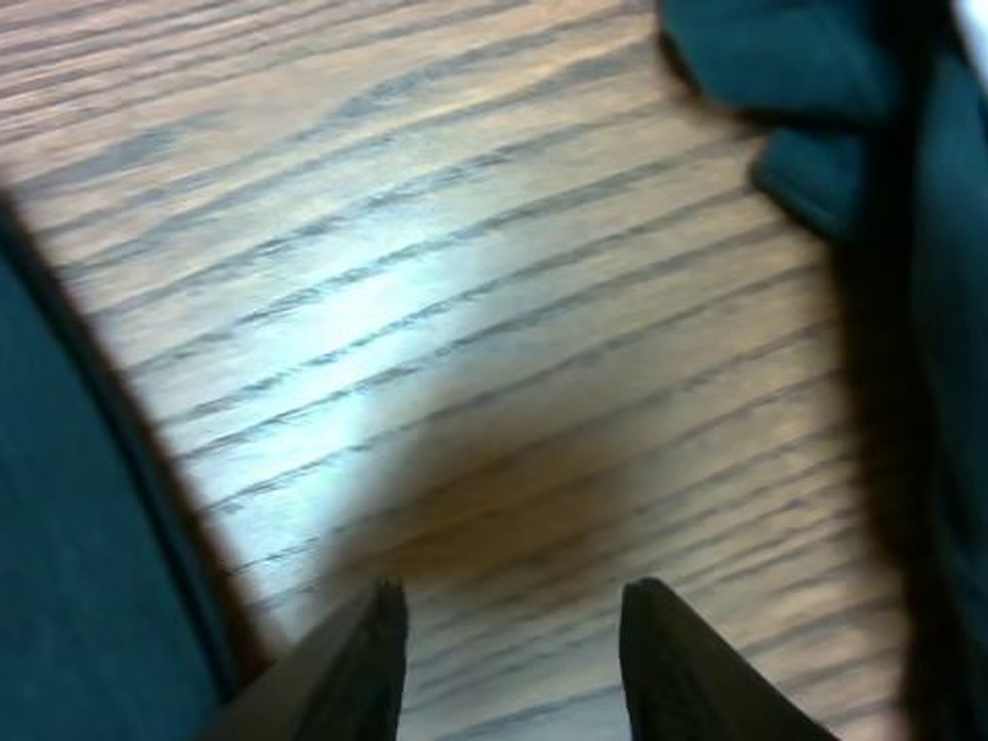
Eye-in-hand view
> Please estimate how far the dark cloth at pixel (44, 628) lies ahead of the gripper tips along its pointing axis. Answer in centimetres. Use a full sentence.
The dark cloth at pixel (44, 628) lies ahead of the gripper tips, along the gripper axis, by 1.4 centimeters.
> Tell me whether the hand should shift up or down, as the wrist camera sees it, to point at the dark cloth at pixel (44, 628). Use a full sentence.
In image space, the end effector points at the dark cloth at pixel (44, 628) after moving down.
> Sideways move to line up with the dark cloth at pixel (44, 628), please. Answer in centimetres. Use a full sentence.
Lining my fingers up with the dark cloth at pixel (44, 628) takes a sideways move of 8.2 centimeters left.
